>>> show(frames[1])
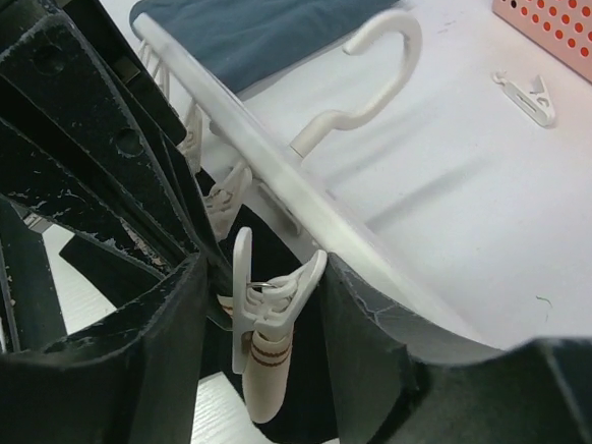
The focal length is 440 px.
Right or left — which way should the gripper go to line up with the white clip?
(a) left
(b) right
b
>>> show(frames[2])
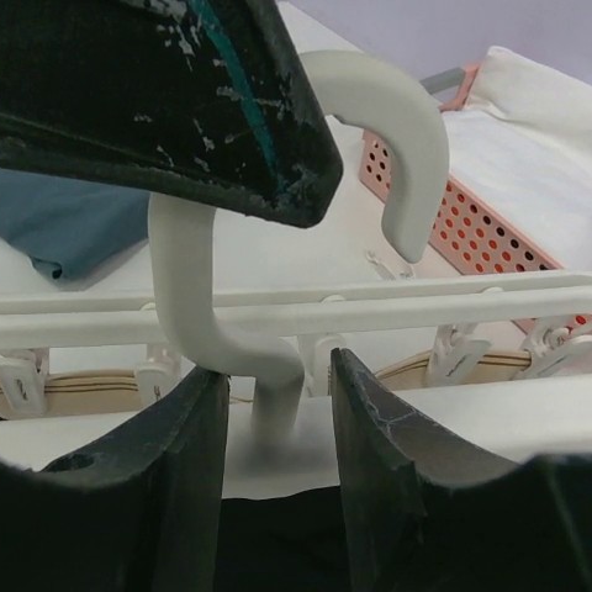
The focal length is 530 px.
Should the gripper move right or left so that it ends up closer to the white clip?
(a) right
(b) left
b
